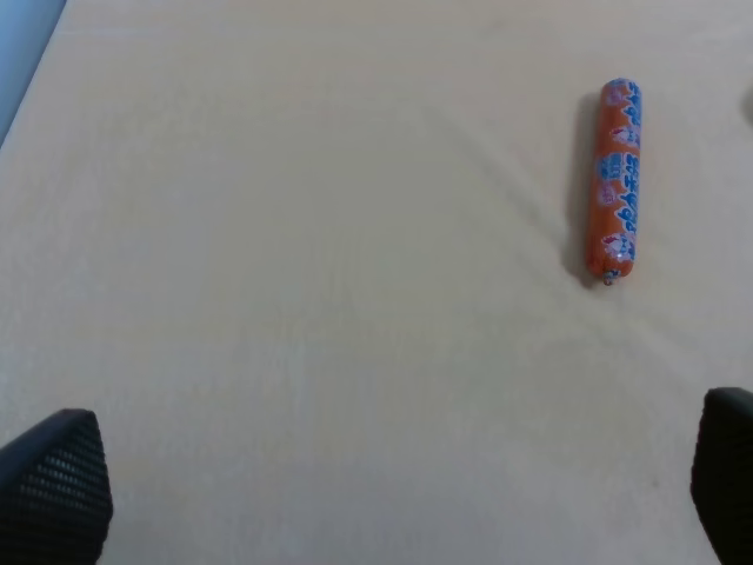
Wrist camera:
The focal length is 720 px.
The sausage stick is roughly 27 millimeters across.
